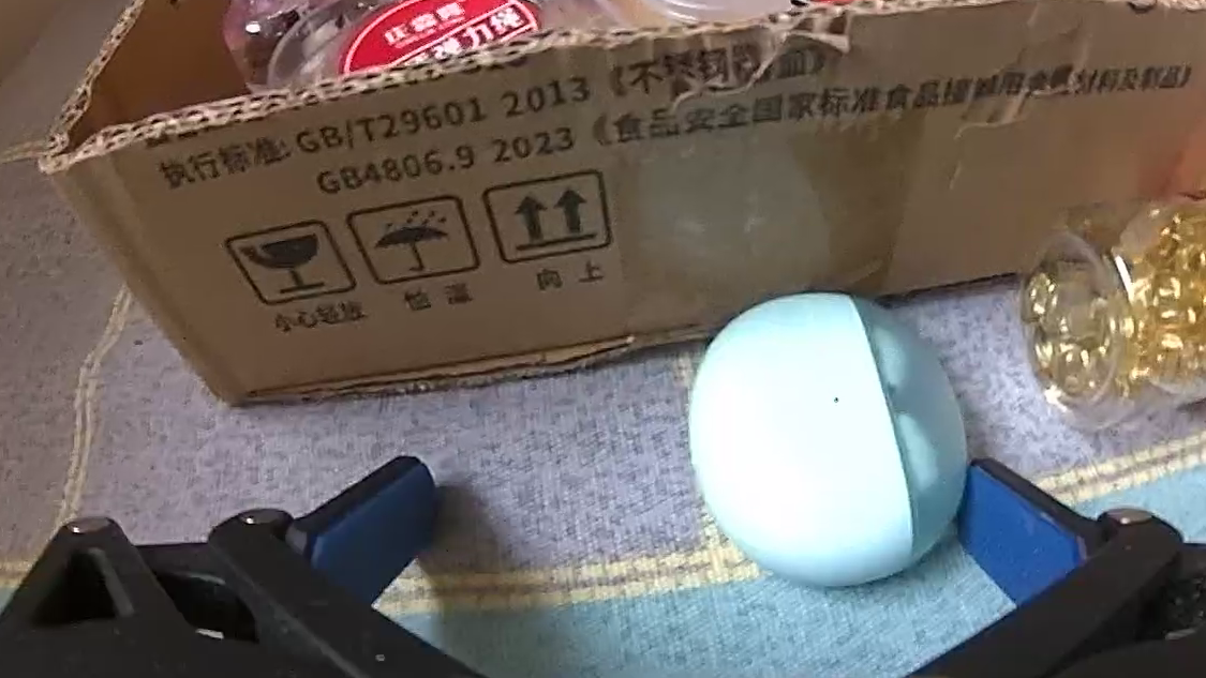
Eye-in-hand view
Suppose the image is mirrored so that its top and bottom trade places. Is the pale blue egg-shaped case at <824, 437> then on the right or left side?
right

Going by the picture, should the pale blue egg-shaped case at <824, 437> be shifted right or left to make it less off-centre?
left

